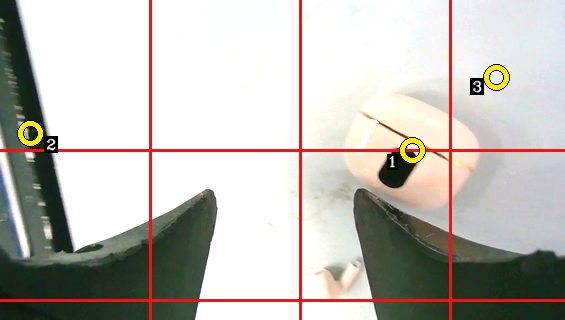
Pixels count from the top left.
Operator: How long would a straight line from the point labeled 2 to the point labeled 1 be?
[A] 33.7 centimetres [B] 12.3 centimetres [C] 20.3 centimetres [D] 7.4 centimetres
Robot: [A] 33.7 centimetres
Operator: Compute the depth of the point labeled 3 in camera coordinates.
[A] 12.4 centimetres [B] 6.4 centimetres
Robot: [A] 12.4 centimetres
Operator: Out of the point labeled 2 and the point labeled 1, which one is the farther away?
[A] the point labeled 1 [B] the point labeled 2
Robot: [B] the point labeled 2
